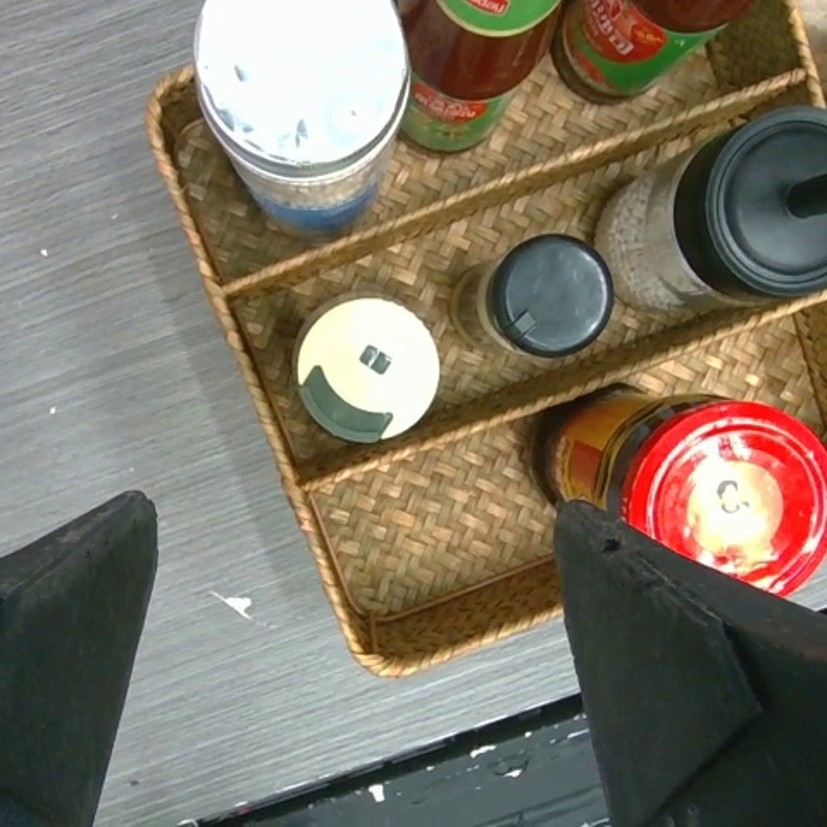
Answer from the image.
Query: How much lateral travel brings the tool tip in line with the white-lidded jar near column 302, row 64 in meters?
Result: Left 0.014 m.
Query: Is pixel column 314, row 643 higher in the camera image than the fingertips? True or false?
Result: False.
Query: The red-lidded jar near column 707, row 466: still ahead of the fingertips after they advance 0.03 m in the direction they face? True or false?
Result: True.
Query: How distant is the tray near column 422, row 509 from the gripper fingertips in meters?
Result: 0.214 m.
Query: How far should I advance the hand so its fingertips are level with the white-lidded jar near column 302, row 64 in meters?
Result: 0.111 m.
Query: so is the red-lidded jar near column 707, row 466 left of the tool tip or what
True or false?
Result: False.
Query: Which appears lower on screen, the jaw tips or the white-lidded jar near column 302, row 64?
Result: The jaw tips.
